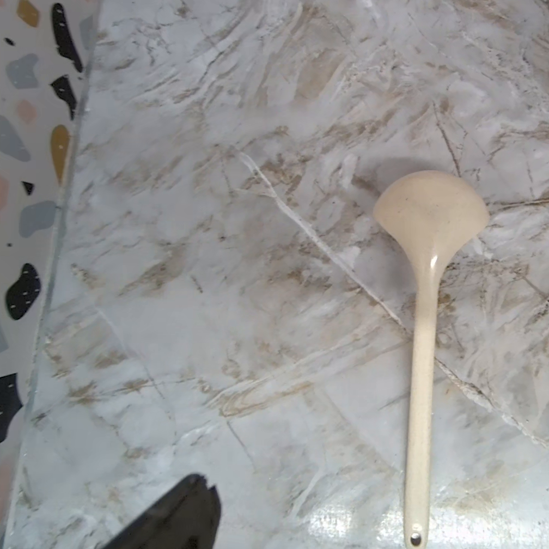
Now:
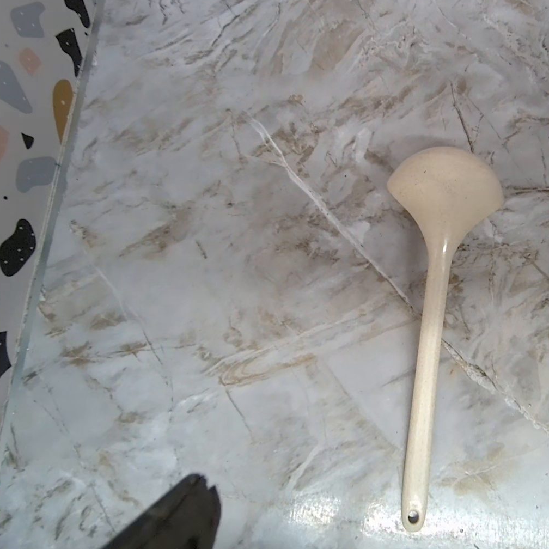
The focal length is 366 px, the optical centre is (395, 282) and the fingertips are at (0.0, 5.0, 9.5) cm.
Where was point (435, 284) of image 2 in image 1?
[424, 308]
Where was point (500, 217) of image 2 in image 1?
[489, 233]
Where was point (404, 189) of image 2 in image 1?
[388, 217]
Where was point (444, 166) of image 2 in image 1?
[425, 192]
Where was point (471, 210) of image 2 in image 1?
[455, 233]
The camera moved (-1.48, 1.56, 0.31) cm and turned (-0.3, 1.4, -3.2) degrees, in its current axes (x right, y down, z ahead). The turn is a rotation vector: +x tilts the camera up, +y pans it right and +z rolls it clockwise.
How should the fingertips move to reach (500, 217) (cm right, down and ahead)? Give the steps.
Match in image 1: (489, 233)
Lens distortion: small
Corrected for the turn = (489, 233) rotated by (0.3, -1.4, 3.2) degrees = (482, 236)
Shift in y = 236 - 217 = 19 px
Pixels from centre = 236 - 282 = -46 px
Depth = (focal length * move down - pixels from centre * move ahead) / shift = (366 * 1.56 - (-46) * 0.31) / 19 = (570.96 - (-14.26)) / 19 = 585.22 / 19 = 30.8 cm
Right of the camera: about 8.8 cm
Down from the camera: about -5.1 cm
Offset = (right, down, depth) - fingertips = (8.8, -5.1, 30.8) - (0.0, 5.0, 9.5) = (8.8, -10.1, 21.3) cm
Would closing now pinch that exact spot? no
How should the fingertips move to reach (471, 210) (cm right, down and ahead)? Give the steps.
Match in image 1: (455, 233)
Lens distortion: small
Corrected for the turn = (455, 233) rotated by (0.3, -1.4, 3.2) degrees = (449, 234)
Shift in y = 234 - 210 = 24 px
Pixels from centre = 234 - 282 = -48 px
Depth = (focal length * move down - pixels from centre * move ahead) / shift = (366 * 1.56 - (-48) * 0.31) / 24 = (570.96 - (-14.88)) / 24 = 585.84 / 24 = 24.4 cm
Right of the camera: about 5.1 cm
Down from the camera: about -4.5 cm
Offset = (right, down, depth) - fingertips = (5.1, -4.5, 24.4) - (0.0, 5.0, 9.5) = (5.1, -9.5, 14.9) cm
Would closing now pinch that exact spot? no
